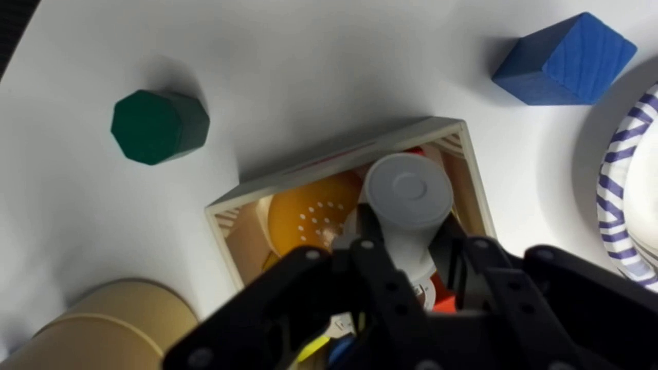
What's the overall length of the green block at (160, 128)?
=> Approximately 5.3 centimeters
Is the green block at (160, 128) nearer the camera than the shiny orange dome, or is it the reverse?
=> The green block
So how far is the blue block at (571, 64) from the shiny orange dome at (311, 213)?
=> Approximately 14.6 centimeters
